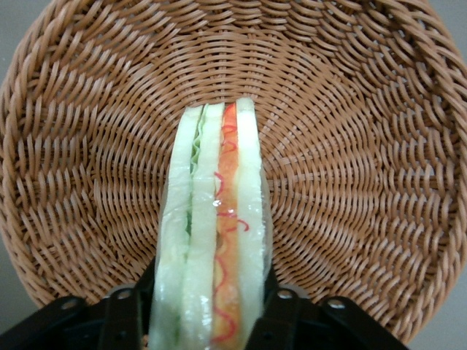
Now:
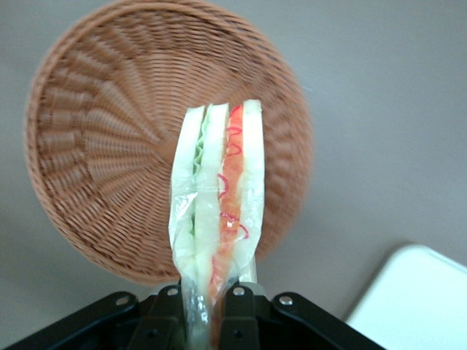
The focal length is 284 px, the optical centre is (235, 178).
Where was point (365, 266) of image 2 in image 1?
out of view
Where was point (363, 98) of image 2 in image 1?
out of view
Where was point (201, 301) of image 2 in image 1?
moved
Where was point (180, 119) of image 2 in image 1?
hidden
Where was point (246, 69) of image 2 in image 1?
[372, 74]
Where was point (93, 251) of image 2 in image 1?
hidden
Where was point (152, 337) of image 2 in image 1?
on the gripper
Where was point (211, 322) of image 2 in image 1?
moved
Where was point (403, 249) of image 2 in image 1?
out of view
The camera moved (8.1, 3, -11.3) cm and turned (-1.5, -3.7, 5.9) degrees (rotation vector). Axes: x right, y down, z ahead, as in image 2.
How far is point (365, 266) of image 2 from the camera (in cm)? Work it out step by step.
Same point in image 1: out of view, so can't triangulate
Depth ≈ 34.8 cm
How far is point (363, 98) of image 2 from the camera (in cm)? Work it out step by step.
Same point in image 1: out of view, so can't triangulate
Depth ≈ 31.1 cm
